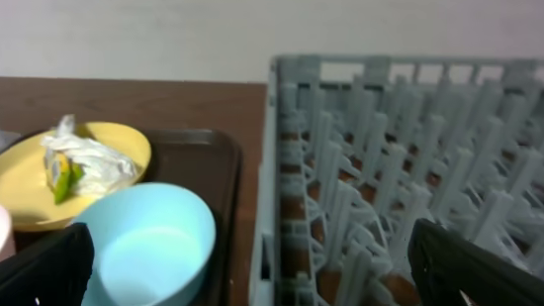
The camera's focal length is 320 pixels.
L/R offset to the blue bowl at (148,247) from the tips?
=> Left by 85mm.
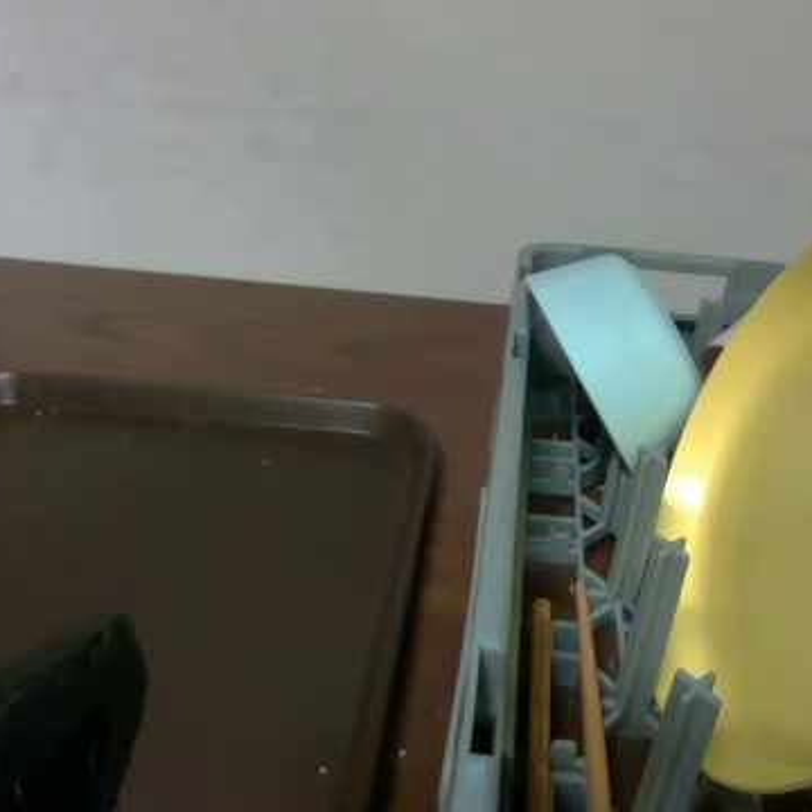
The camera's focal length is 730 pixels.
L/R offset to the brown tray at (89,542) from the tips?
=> Left by 187mm.
